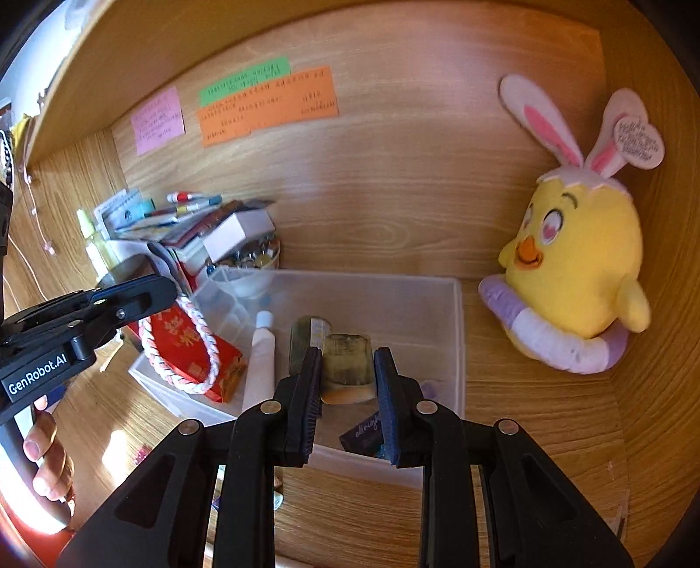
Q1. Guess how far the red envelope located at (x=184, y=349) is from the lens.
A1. around 8.5 in

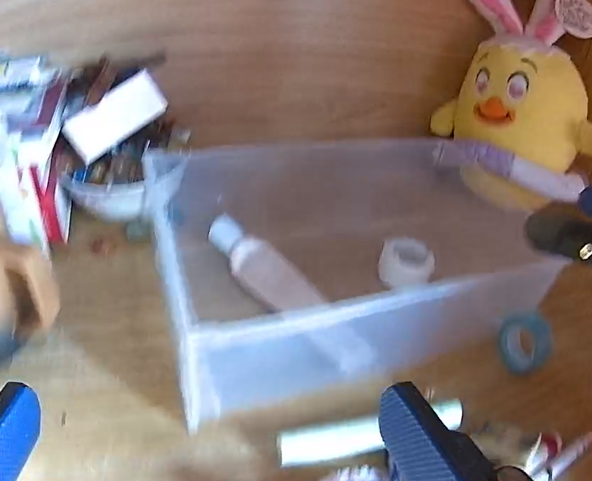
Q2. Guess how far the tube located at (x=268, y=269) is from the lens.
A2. around 11.4 in

